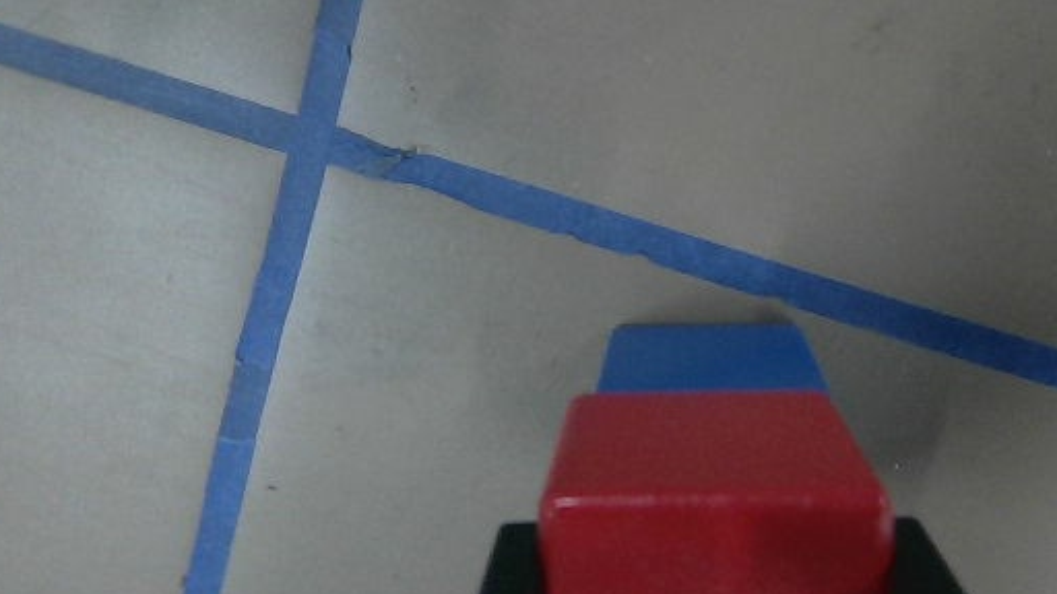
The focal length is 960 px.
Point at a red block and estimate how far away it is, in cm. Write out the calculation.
Position in the image: (717, 524)
Opposite edges: (543, 556), (888, 556)
Size in the image = 888 − 543 = 345 px
Physical size ≈ 5.0 cm
Distance from the camera = focal length × physical size / size in the image = 960 × 5.0 / 345 = 13.9 cm
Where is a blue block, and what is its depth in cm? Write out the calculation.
Position in the image: (717, 355)
Opposite edges: (605, 357), (812, 357)
Size in the image = 812 − 605 = 207 px
Physical size ≈ 4.7 cm
Distance from the camera = focal length × physical size / size in the image = 960 × 4.7 / 207 = 21.8 cm
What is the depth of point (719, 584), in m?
0.140
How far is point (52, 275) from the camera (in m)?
0.248
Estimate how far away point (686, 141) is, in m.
0.234
